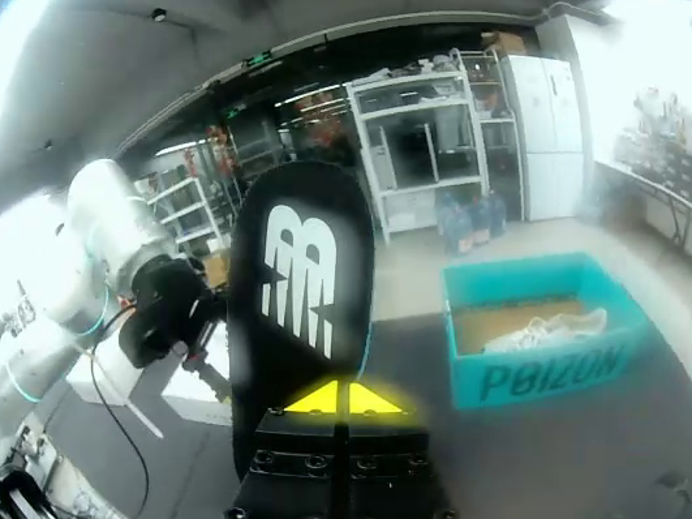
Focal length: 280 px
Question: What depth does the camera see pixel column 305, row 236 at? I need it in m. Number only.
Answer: 0.124

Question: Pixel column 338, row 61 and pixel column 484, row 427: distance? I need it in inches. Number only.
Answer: 132.5

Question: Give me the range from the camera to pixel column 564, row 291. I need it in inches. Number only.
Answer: 21.9

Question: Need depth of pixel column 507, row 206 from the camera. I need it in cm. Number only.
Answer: 262.1

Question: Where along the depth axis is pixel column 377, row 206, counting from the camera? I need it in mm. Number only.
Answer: 2959

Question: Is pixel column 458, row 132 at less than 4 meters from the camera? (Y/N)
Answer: Y

